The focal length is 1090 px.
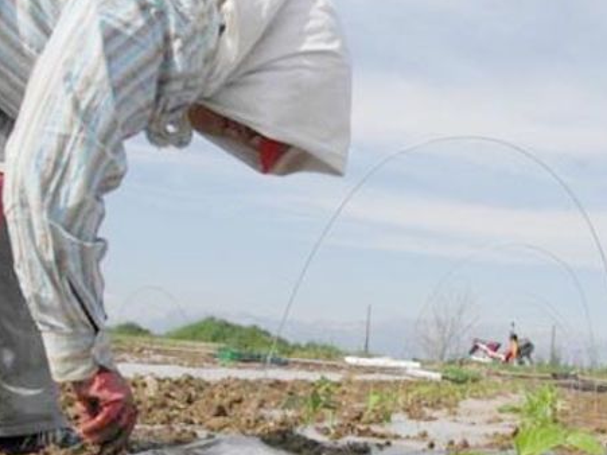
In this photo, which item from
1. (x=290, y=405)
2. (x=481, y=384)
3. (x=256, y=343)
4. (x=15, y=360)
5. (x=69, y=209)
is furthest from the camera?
(x=256, y=343)

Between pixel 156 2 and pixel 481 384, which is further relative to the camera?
pixel 481 384

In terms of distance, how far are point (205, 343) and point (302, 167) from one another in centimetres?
1210

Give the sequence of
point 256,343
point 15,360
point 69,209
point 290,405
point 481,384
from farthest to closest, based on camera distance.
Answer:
1. point 256,343
2. point 481,384
3. point 290,405
4. point 15,360
5. point 69,209

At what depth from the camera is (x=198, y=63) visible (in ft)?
7.09

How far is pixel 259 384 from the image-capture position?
601cm

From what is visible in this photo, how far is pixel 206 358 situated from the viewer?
1001cm

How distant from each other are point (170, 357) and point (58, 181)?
7508 mm

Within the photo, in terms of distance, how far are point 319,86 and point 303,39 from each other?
11cm

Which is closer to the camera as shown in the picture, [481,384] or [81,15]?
[81,15]

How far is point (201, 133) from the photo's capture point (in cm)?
247

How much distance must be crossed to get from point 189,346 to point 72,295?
1086 centimetres

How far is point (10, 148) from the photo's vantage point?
2.02 metres

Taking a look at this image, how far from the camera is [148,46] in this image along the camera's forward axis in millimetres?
2070

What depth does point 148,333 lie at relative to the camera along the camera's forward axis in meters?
15.5

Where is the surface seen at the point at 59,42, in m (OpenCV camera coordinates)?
(-0.45, -0.34, 2.03)

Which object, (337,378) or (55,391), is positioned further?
(337,378)

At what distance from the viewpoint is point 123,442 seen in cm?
226

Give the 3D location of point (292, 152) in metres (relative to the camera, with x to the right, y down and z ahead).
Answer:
(-0.02, -0.16, 2.33)

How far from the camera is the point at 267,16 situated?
2.21 m

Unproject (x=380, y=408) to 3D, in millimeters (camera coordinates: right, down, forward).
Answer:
(309, 729, 4375)

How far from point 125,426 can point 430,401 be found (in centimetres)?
362

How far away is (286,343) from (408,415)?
9.48m
